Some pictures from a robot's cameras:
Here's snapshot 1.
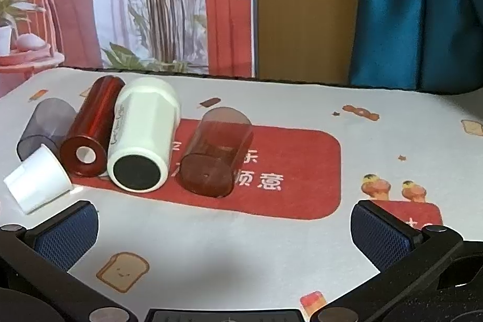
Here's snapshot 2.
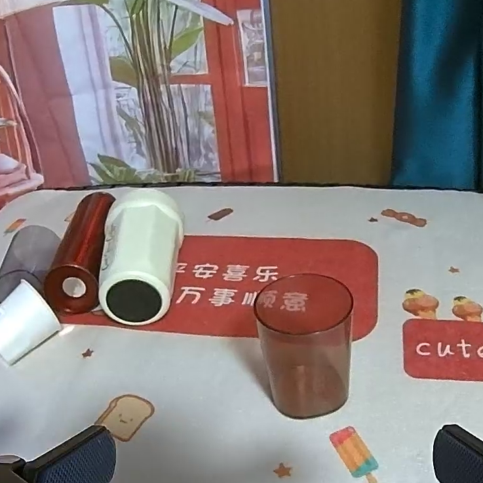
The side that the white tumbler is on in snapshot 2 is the left.
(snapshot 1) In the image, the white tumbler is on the left.
